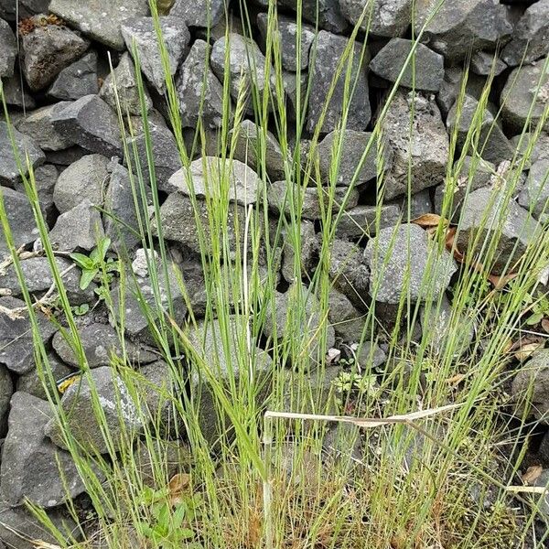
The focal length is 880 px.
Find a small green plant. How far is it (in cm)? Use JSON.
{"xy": [95, 263], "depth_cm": 92.8}
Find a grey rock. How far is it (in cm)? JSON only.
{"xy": [222, 371], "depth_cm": 88.8}
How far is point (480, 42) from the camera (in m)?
1.032
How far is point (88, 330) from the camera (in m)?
0.920
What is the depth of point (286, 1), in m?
1.025
